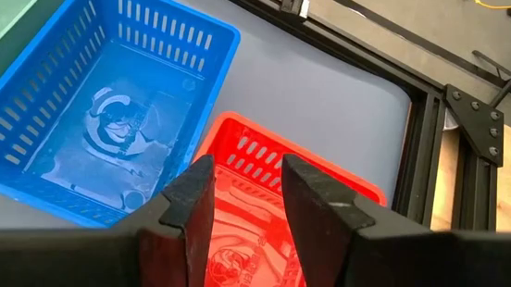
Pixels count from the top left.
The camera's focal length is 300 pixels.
1. Moving the blue basket at (75, 140) which way, right or left, would make it less off-centre in the picture?
right
2. Would the test x > width / 2 evaluate to true for the blue basket at (75, 140)?
no
